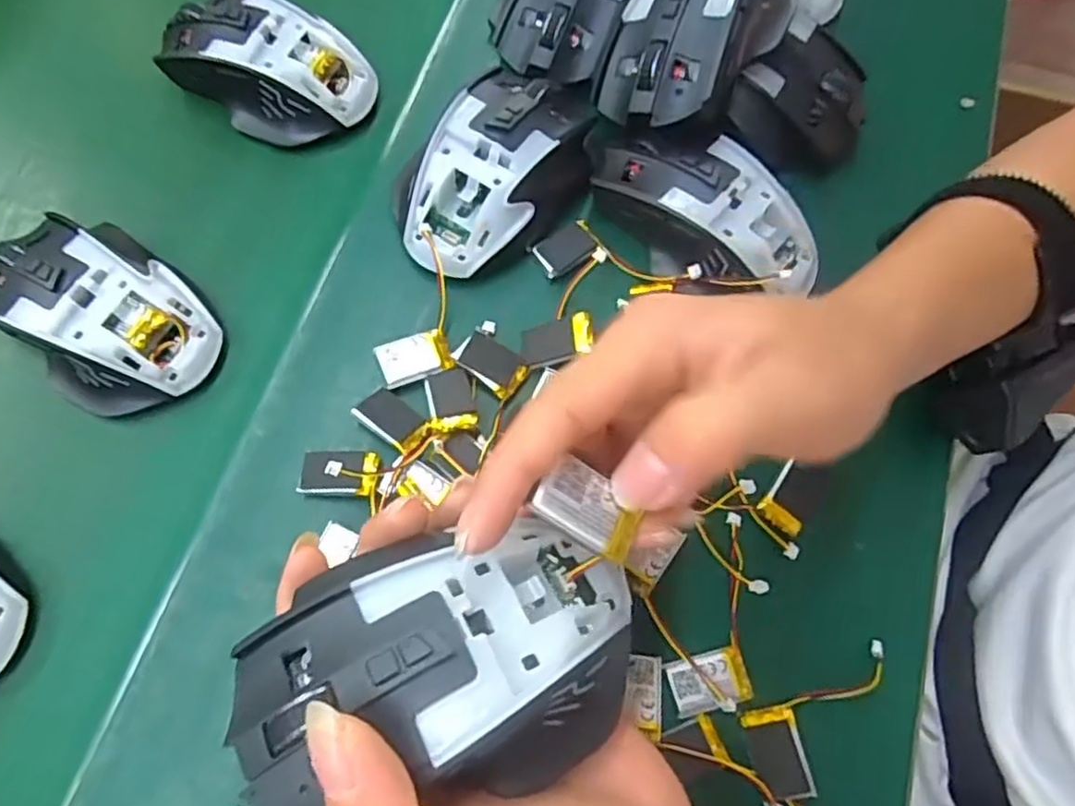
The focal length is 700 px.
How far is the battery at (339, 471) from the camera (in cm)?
29.8
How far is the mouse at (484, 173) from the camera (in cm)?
33.5
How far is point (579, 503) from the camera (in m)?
0.192
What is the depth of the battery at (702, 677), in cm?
27.1
